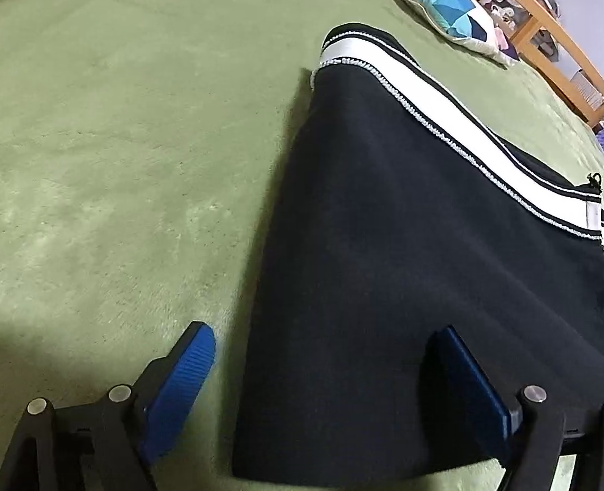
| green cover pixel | (x=94, y=136) |
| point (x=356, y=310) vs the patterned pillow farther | the patterned pillow |
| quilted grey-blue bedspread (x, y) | quilted grey-blue bedspread not visible |
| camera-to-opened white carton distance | no opened white carton in this image |
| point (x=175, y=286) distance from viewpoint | 11.2cm |
